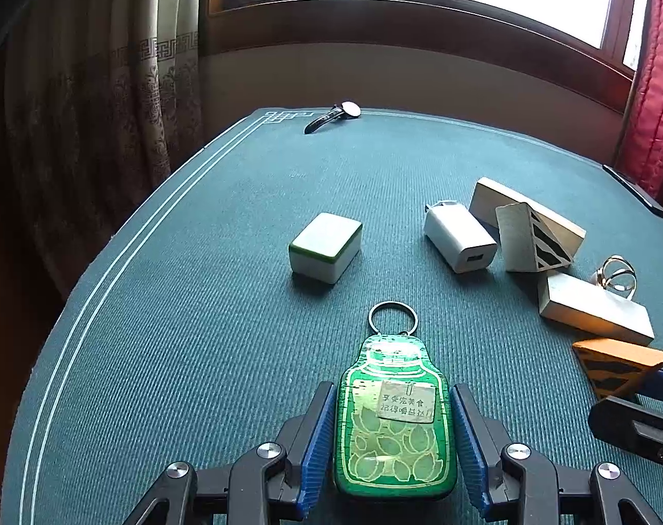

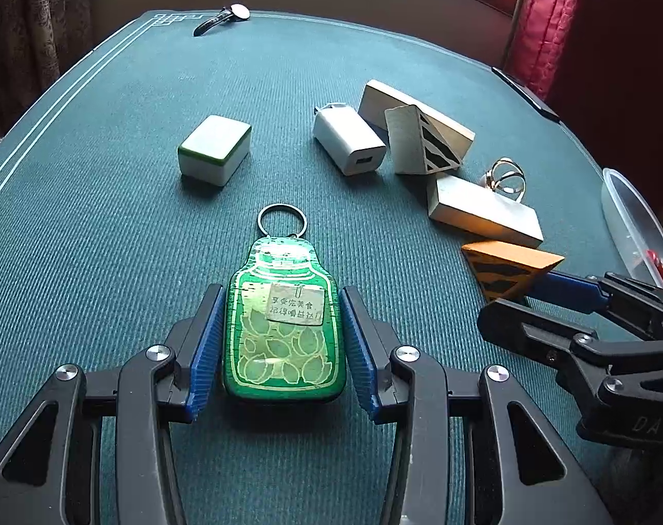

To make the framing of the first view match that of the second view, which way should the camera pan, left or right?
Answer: right
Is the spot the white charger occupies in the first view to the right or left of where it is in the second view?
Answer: right
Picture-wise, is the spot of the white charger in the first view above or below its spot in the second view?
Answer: below
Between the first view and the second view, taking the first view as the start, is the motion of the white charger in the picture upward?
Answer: yes
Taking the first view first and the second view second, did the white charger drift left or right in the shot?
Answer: left
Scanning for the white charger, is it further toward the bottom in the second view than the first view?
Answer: no
